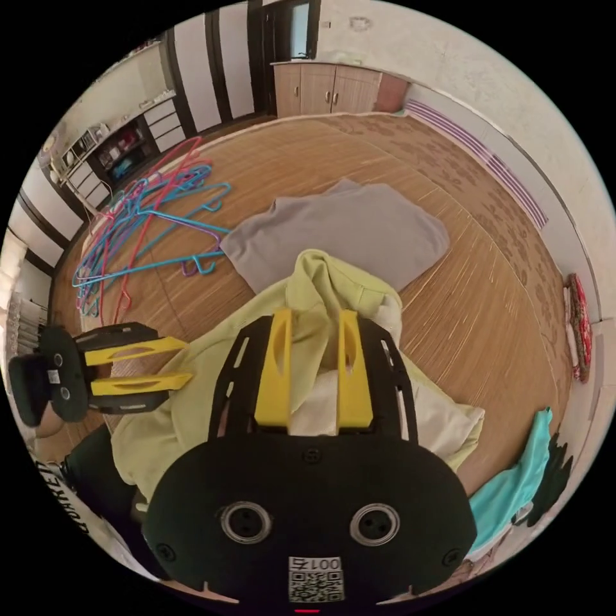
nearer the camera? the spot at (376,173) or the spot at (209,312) The spot at (209,312).
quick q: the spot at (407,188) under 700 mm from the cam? Yes.
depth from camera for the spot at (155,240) 289 mm.
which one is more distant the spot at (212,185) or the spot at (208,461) The spot at (212,185).
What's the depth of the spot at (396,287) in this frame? 264 mm.
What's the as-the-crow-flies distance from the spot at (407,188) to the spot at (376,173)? 96 mm.
